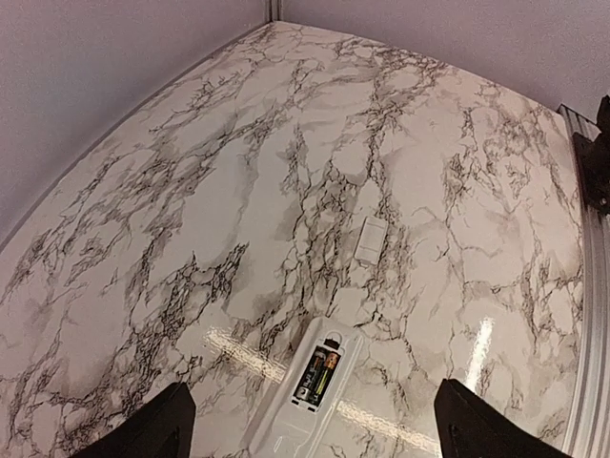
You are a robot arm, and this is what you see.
Which is nearer in depth, point (204, 260) or point (316, 187)? point (204, 260)
What's the distance to point (580, 230) from the camera position? Measure in m. Digits only. 0.340
Need to know the nearer one: point (126, 295) or point (277, 425). point (277, 425)
Checking: how far is point (107, 48) from my camera right now? Measure in m. Digits only. 0.380
From this vantage point, how far off is point (377, 203)? Measure in m. Digits only. 0.353
